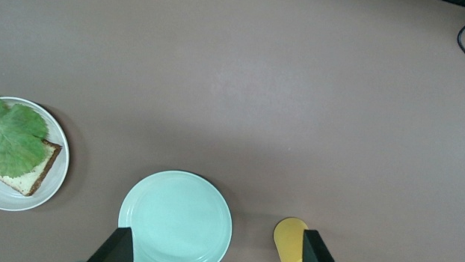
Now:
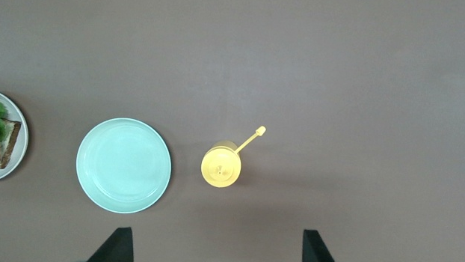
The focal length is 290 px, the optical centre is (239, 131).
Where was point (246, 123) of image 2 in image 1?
[323, 204]
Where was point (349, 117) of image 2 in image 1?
[440, 221]
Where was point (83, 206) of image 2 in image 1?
hidden
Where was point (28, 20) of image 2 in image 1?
[95, 28]
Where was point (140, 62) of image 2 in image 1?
[218, 108]
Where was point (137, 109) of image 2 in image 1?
[201, 161]
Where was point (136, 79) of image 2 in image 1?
[208, 126]
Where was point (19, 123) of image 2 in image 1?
[60, 146]
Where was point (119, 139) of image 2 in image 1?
[175, 192]
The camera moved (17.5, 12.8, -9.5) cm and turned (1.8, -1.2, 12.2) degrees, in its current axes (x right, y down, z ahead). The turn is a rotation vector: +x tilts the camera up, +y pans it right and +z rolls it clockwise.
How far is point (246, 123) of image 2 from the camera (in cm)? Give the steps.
In image 1: (323, 204)
Lens distortion: small
With the camera's turn undone = (323, 204) rotated by (-1.8, 1.2, -12.2) degrees = (345, 194)
Disparity in x = 345 - 246 = 99 px
Pixels from centre = 345 - 239 = 106 px
Depth = (focal length · move right - pixels from centre · move ahead) / disparity = (290 · 17.5 - 106 · (-9.5)) / 99 = (5075 - (-1007)) / 99 = 6082 / 99 = 61.4 cm
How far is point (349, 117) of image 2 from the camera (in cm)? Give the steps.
In image 1: (440, 221)
Lens distortion: small
With the camera's turn undone = (440, 221) rotated by (-1.8, 1.2, -12.2) degrees = (467, 186)
Disparity in x = 467 - 349 = 118 px
Pixels from centre = 467 - 239 = 228 px
Depth = (focal length · move right - pixels from centre · move ahead) / disparity = (290 · 17.5 - 228 · (-9.5)) / 118 = (5075 - (-2166)) / 118 = 7241 / 118 = 61.4 cm
